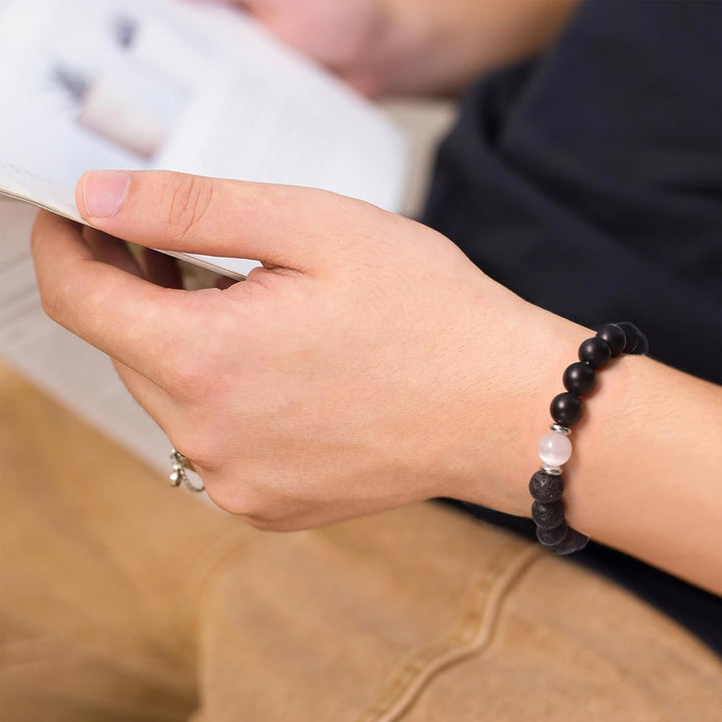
Q1. what is distance of the beaded bracelet at (562, 430) to the camera
a) 10.6 in
b) 18.5 in
A1. a

Q2. Estimate the camera's range to the silver ring at (183, 472).
a) 22.2 in
b) 11.6 in
A2. b

